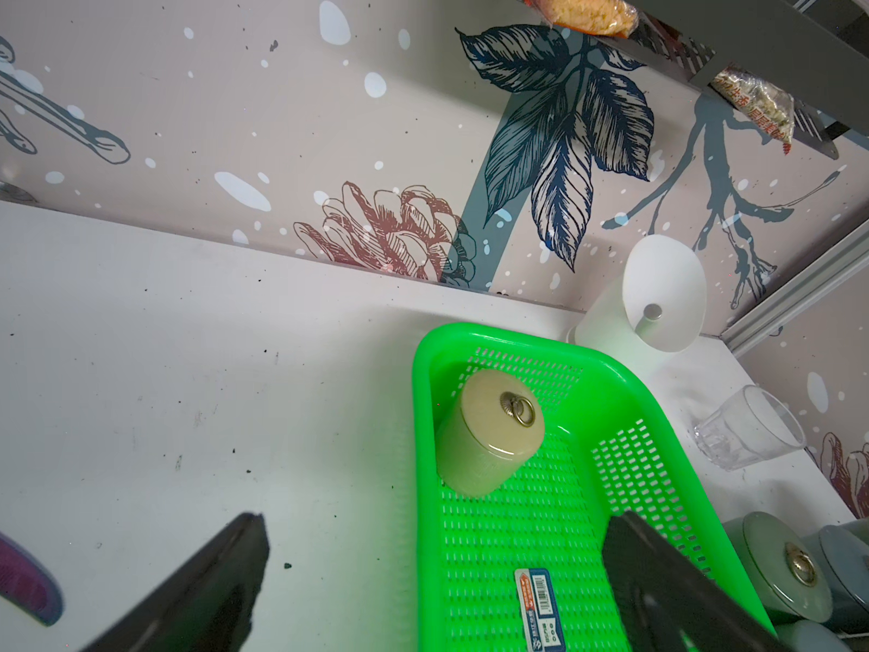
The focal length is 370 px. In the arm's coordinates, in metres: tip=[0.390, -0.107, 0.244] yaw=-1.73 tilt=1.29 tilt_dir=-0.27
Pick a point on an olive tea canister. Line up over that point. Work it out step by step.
Olive tea canister: at (486, 441)
Going straight down, the gripper lands at: (321, 645)
Gap right in the picture ≈ 0.087 m
Gap up in the picture ≈ 0.105 m
Picture right, in the arm's axes = (cos(yaw), sin(yaw)) = (cos(-1.73), sin(-1.73)) = (-0.159, -0.987)
Picture up, in the arm's axes = (-sin(yaw), cos(yaw)) = (0.987, -0.159)
Move = gap right · picture right + gap up · picture up = 0.087 · (-0.159, -0.987) + 0.105 · (0.987, -0.159) = (0.090, -0.103) m
Goal = tip + move = (0.390, -0.107) + (0.090, -0.103) = (0.480, -0.210) m
Length of the move = √(0.090² + (-0.103)²) = 0.137 m
Lined up already (within 0.02 m)? 0.137 ≥ 0.02, so no
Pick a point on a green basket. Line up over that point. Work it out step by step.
Green basket: at (423, 452)
Going straight down, the gripper lands at: (321, 645)
Gap right in the picture ≈ 0.038 m
Gap up in the picture ≈ 0.088 m
Picture right, in the arm's axes = (cos(yaw), sin(yaw)) = (cos(-1.73), sin(-1.73)) = (-0.159, -0.987)
Picture up, in the arm's axes = (-sin(yaw), cos(yaw)) = (0.987, -0.159)
Move = gap right · picture right + gap up · picture up = 0.038 · (-0.159, -0.987) + 0.088 · (0.987, -0.159) = (0.081, -0.051) m
Goal = tip + move = (0.390, -0.107) + (0.081, -0.051) = (0.471, -0.158) m
Length of the move = √(0.081² + (-0.051)²) = 0.096 m
Lined up already (within 0.02 m)? 0.096 ≥ 0.02, so no
